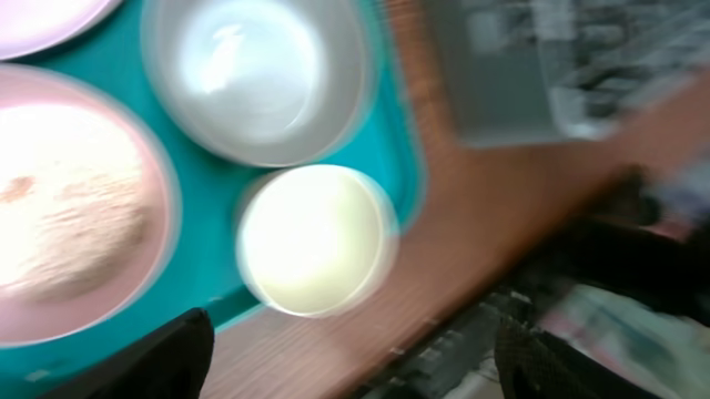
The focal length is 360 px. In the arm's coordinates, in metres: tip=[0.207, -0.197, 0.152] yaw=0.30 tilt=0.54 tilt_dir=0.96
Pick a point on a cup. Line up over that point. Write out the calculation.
Cup: pixel (316, 239)
Where the gripper would land: (273, 244)
Error right in the picture: about 0.024 m
Error up in the picture: about -0.001 m
Picture right, in the arm's axes = (cos(yaw), sin(yaw)) = (cos(0.30), sin(0.30)) = (0.955, 0.296)
Picture up, in the arm's axes = (-sin(yaw), cos(yaw)) = (-0.296, 0.955)
Move = error right * picture right + error up * picture up = 0.024 * (0.955, 0.296) + (-0.001) * (-0.296, 0.955) = (0.023, 0.006) m
Target = tip + move = (0.207, -0.197) + (0.023, 0.006) = (0.230, -0.191) m
Distance to move = sqrt(0.023^2 + 0.006^2) = 0.024 m
Lined up before the move (within 0.02 m)? 0.024 >= 0.02, so no
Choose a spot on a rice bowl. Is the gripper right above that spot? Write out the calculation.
Rice bowl: pixel (67, 222)
Where the gripper would land: (273, 244)
Error right in the picture: about -0.096 m
Error up in the picture: about 0.008 m
Picture right, in the arm's axes = (cos(yaw), sin(yaw)) = (cos(0.30), sin(0.30)) = (0.955, 0.296)
Picture up, in the arm's axes = (-sin(yaw), cos(yaw)) = (-0.296, 0.955)
Move = error right * picture right + error up * picture up = -0.096 * (0.955, 0.296) + 0.008 * (-0.296, 0.955) = (-0.094, -0.021) m
Target = tip + move = (0.207, -0.197) + (-0.094, -0.021) = (0.113, -0.218) m
Distance to move = sqrt((-0.094)^2 + (-0.021)^2) = 0.096 m
Lined up (within 0.02 m)? 0.096 >= 0.02, so no
